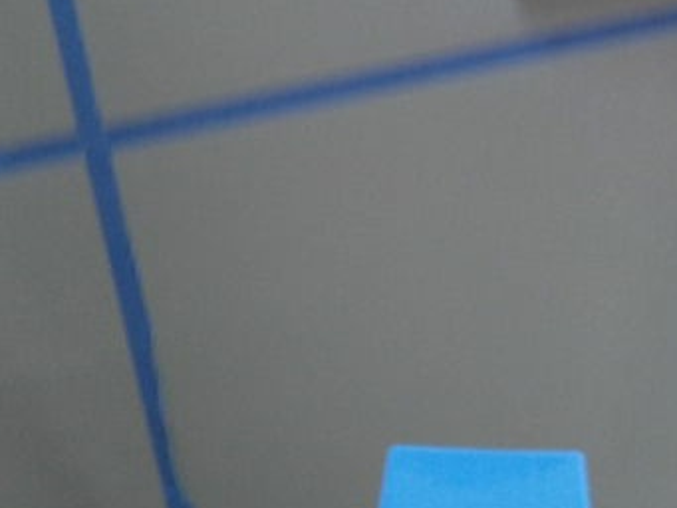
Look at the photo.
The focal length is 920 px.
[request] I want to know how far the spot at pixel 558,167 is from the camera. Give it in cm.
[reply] 41.3
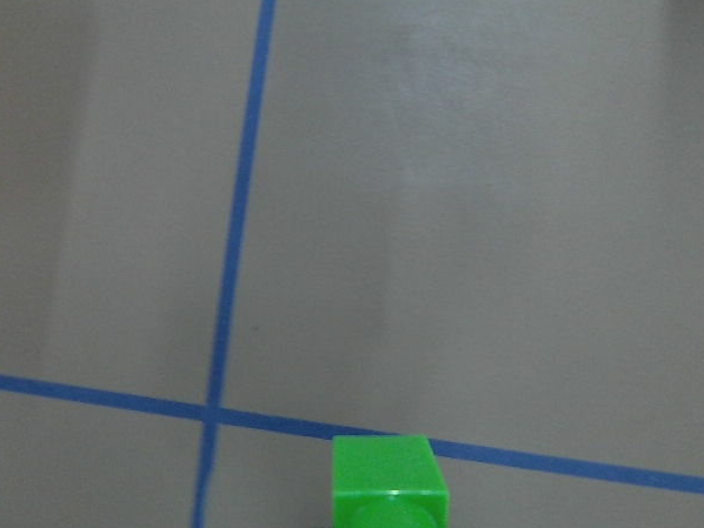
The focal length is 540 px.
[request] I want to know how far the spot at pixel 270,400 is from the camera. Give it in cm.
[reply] 34.4
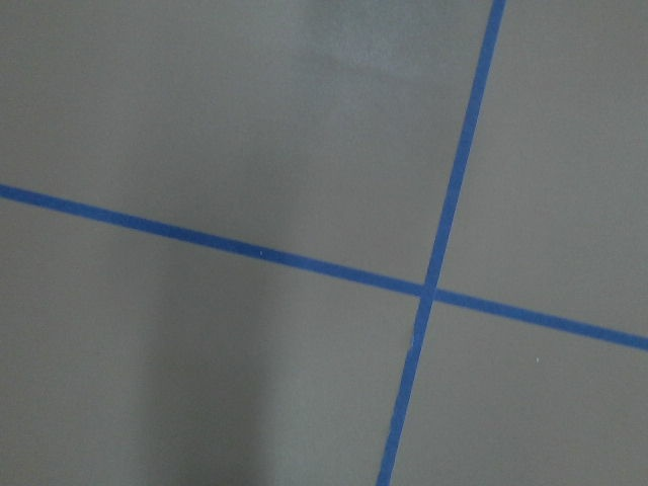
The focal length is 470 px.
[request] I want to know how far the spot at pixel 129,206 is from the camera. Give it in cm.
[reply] 35.3
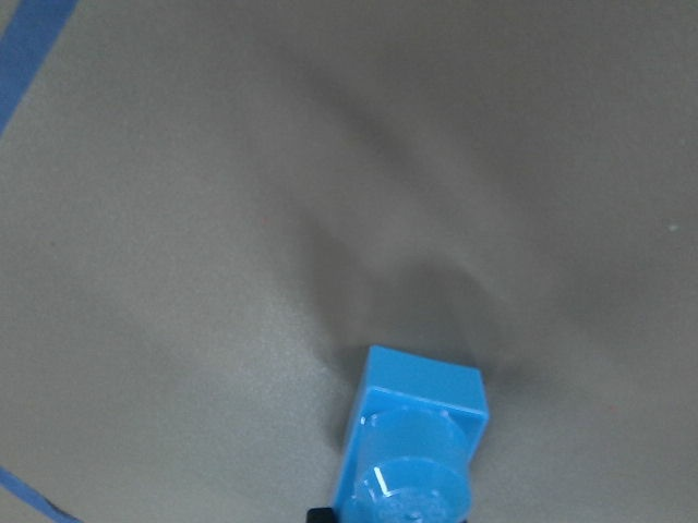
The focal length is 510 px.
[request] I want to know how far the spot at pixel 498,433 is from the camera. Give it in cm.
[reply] 16.5
